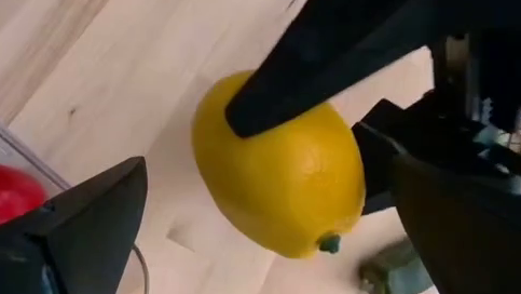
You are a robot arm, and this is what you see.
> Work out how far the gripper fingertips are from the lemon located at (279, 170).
1.1 centimetres.
